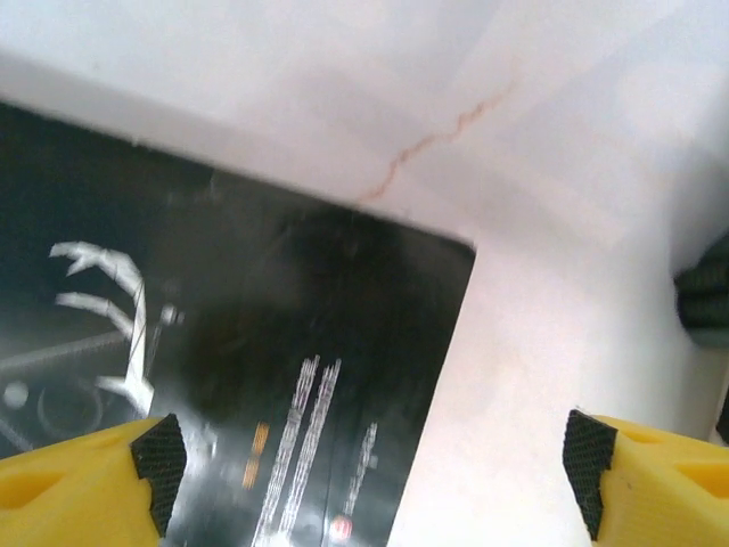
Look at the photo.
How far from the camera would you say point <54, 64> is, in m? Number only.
0.125
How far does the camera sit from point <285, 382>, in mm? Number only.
120
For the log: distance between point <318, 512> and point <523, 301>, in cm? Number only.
8.5
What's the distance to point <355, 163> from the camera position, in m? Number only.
0.131
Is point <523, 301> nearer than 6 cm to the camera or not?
no
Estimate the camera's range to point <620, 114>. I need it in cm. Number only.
13.3
